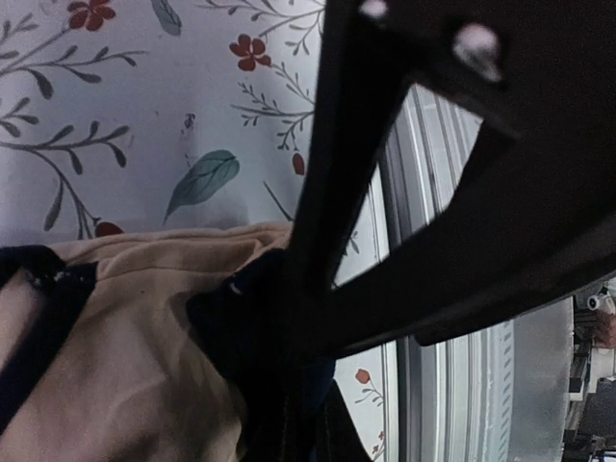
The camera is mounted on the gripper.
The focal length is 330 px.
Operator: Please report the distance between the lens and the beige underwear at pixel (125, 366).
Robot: 6.2 cm, roughly.
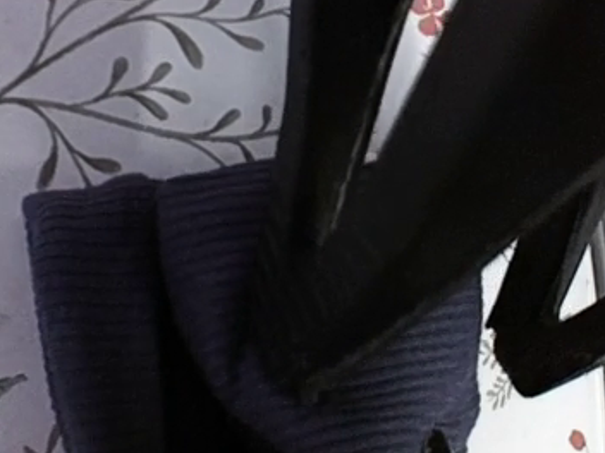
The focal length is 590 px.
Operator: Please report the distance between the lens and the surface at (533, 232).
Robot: 10.9 cm, roughly.
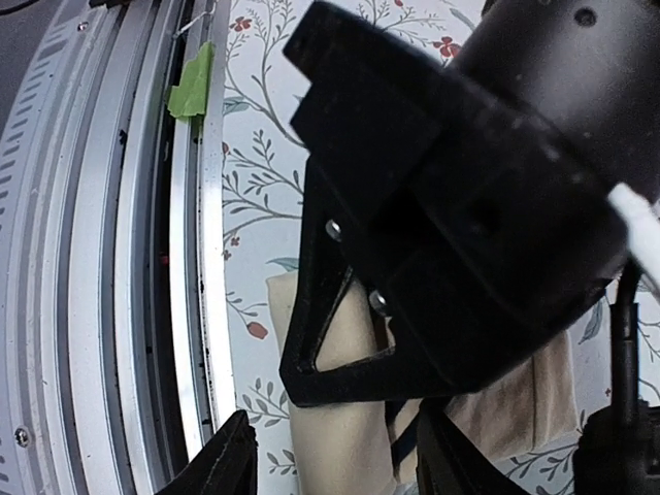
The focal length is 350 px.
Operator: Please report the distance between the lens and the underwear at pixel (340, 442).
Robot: 9.9 cm, roughly.
